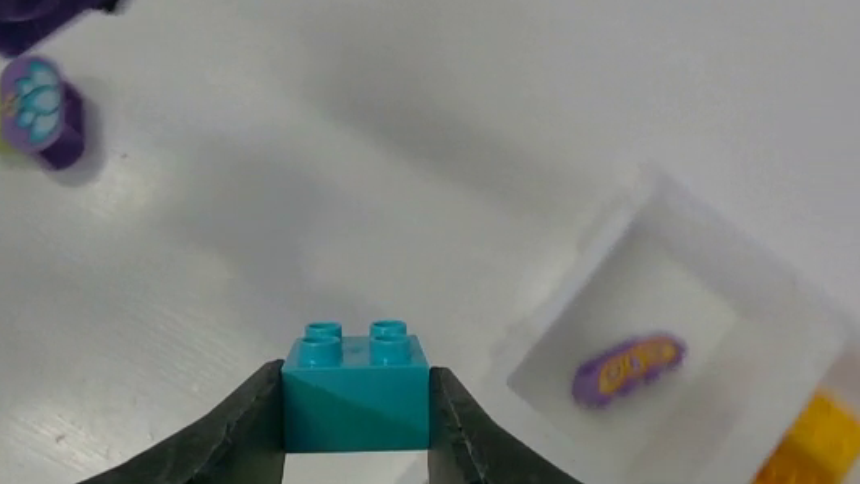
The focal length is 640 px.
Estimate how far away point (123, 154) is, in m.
0.40
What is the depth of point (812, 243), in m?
0.40
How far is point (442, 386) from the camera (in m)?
0.13
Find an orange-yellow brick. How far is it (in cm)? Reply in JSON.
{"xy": [818, 442], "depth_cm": 34.2}
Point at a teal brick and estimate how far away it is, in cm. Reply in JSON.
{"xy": [355, 390], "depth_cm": 13.2}
